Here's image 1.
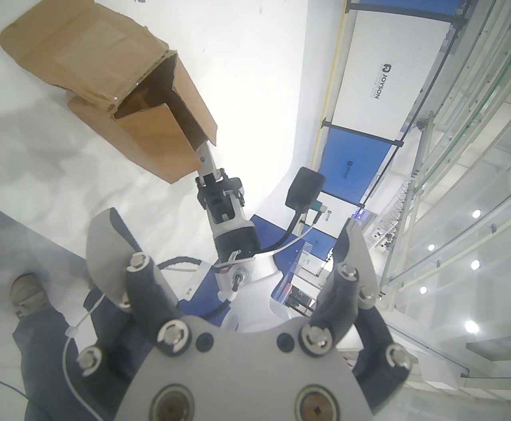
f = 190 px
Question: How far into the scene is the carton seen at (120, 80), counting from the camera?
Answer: 123 mm

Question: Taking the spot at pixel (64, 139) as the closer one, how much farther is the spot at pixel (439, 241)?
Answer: 4243 mm

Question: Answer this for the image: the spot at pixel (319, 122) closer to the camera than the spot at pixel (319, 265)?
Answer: yes

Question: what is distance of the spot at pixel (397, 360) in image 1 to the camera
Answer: 63 mm

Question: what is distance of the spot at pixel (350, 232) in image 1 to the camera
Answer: 107 mm

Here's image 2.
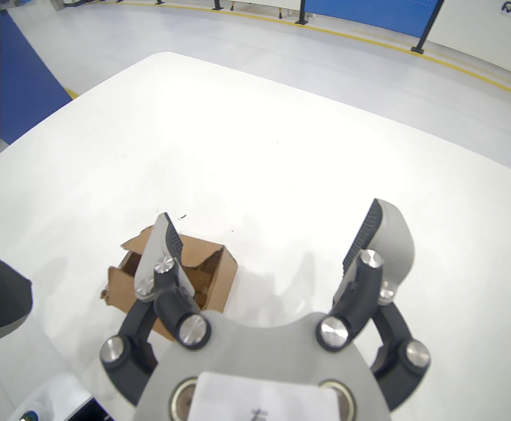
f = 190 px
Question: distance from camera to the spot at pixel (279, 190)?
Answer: 300 mm

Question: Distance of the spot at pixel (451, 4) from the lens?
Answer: 1590 mm

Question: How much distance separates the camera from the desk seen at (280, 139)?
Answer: 360 mm

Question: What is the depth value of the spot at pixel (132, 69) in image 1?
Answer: 126 mm

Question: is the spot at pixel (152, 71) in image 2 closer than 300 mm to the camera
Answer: no

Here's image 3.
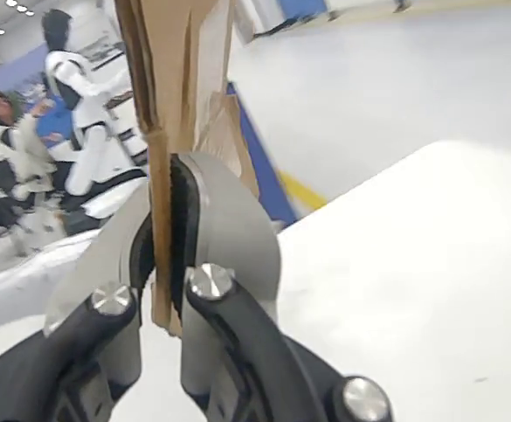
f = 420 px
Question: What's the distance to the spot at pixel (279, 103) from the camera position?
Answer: 3994 mm

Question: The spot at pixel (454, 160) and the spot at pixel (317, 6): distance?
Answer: 5646 mm

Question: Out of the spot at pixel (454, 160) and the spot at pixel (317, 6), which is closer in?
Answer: the spot at pixel (454, 160)

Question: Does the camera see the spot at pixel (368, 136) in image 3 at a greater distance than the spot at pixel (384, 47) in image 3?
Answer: no

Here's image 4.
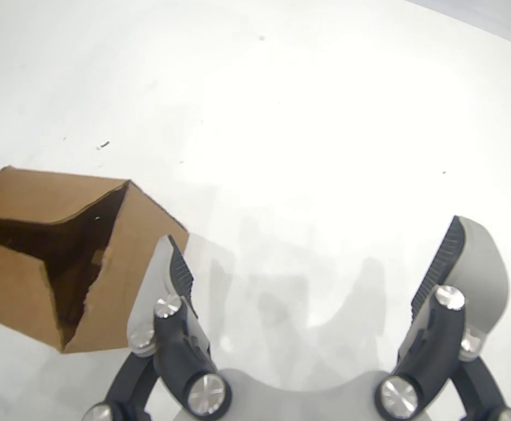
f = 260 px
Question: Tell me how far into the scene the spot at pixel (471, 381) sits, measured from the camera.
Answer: 63 mm

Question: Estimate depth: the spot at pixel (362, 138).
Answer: 238 mm

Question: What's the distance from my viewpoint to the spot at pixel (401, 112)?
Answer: 247 mm

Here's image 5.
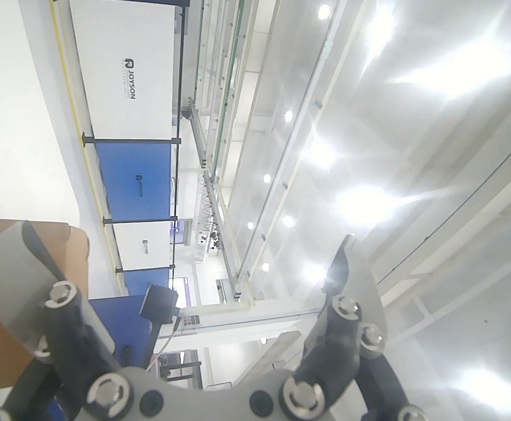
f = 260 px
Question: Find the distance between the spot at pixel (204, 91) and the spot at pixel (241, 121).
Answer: 1106 mm

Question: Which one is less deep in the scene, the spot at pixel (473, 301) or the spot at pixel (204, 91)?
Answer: the spot at pixel (473, 301)

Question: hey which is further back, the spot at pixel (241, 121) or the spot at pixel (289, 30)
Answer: the spot at pixel (241, 121)

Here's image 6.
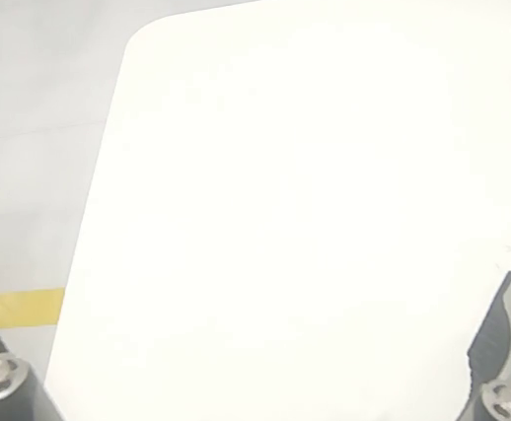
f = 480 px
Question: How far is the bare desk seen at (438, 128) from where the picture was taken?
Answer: 377 mm

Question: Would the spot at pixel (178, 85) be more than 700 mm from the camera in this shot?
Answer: no

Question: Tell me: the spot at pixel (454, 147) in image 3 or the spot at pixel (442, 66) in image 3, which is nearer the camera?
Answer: the spot at pixel (454, 147) in image 3

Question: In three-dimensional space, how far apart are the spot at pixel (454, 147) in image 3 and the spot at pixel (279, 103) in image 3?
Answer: 3132 mm

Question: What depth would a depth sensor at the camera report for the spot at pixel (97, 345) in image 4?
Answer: 138 mm

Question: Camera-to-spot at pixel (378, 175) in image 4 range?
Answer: 219 mm

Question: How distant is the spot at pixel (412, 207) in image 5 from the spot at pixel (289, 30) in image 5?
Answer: 3755 mm

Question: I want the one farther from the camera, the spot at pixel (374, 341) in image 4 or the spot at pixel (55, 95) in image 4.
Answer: the spot at pixel (55, 95) in image 4

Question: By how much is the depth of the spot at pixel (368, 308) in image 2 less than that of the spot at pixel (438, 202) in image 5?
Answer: 4723 mm

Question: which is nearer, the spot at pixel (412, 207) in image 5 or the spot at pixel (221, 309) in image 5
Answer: the spot at pixel (412, 207) in image 5

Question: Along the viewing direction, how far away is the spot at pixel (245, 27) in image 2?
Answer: 2476 mm

